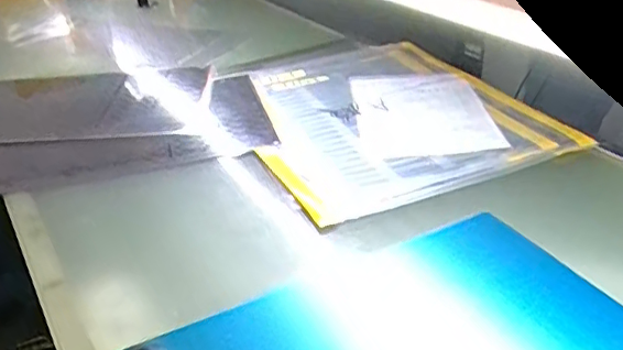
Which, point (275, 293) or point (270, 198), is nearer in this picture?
point (275, 293)

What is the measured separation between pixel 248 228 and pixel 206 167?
0.192 meters

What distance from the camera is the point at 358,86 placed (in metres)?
1.194

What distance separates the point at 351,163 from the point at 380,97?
0.252 m

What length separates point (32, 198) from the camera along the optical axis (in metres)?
0.919

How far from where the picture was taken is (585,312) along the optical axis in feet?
2.168

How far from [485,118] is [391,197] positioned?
0.930ft

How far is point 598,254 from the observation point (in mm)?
744

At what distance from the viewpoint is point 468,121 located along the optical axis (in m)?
1.032

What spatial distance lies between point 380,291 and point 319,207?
0.579 ft

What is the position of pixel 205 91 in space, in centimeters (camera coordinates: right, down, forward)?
(-20.0, -15.6, 118.1)

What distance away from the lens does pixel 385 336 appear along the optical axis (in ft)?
2.089

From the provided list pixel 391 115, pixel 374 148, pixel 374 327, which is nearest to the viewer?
pixel 374 327

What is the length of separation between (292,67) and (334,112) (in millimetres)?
229

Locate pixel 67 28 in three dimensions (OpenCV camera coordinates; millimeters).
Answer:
(-756, -456, 1947)

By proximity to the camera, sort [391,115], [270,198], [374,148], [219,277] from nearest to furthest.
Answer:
[219,277] < [270,198] < [374,148] < [391,115]

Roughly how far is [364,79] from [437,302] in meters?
0.632

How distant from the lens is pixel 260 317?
2.149 feet

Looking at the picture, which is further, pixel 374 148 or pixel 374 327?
pixel 374 148

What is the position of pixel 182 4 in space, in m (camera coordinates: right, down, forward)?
(-0.465, -0.612, 2.259)

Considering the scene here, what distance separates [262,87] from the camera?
1181 mm

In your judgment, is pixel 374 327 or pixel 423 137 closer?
pixel 374 327

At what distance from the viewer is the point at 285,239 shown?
31.20 inches
